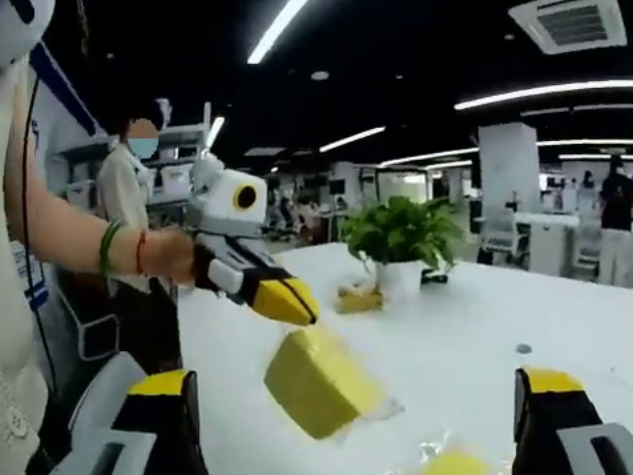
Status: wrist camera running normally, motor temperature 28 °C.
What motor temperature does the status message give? The motor temperature is 28 °C.
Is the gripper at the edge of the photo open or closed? It is open.
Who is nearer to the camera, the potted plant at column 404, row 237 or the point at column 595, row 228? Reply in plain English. The nearer one is the potted plant at column 404, row 237.
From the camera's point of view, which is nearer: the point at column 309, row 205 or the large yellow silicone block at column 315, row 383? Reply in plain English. Should be the large yellow silicone block at column 315, row 383.
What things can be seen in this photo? There is a white table with a potted plant and plastic-wrapped blocks on it, a hand holding a gripper device, people, and ceiling lights.
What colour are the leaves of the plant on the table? The leaves are green.
